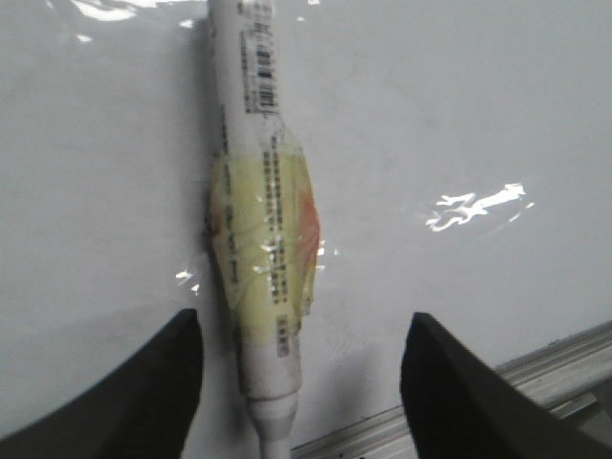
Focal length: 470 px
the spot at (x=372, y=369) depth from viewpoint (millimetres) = 149
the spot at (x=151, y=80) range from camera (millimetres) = 126
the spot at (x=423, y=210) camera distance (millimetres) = 156
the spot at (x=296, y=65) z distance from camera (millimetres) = 141
